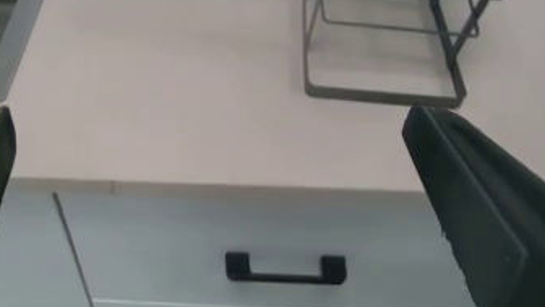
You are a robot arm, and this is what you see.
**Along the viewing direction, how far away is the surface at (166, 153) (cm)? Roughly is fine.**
Estimated at 38 centimeters.

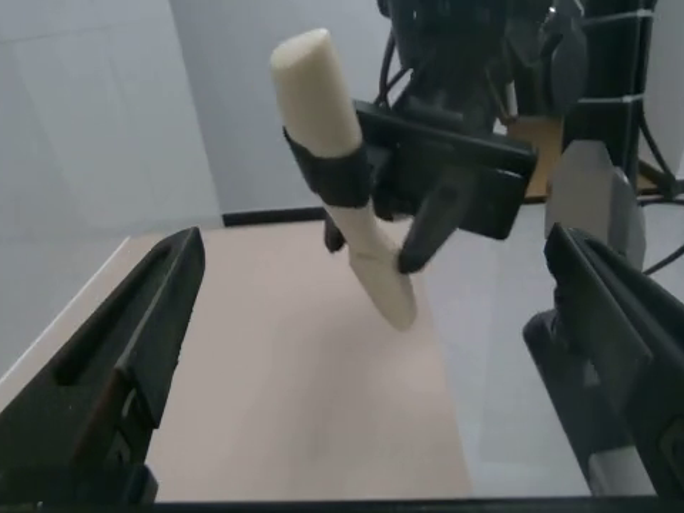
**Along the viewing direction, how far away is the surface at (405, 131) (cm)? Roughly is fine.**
Estimated at 25 centimeters.

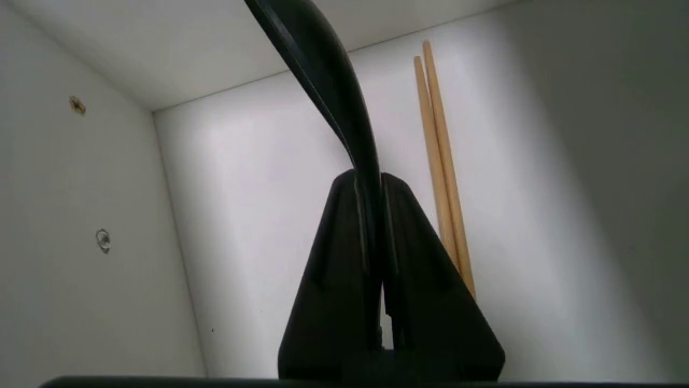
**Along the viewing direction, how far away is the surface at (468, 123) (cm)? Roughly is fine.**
Estimated at 22 centimeters.

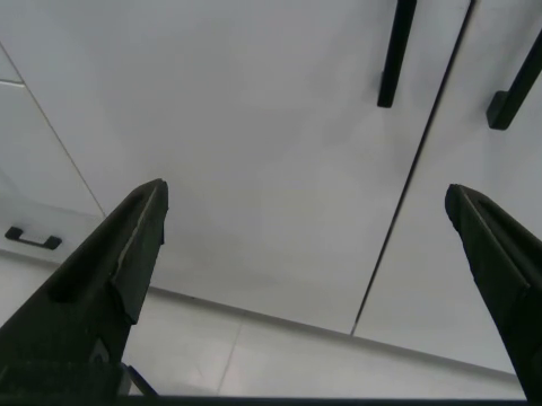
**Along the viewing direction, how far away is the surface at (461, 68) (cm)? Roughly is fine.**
Estimated at 27 centimeters.

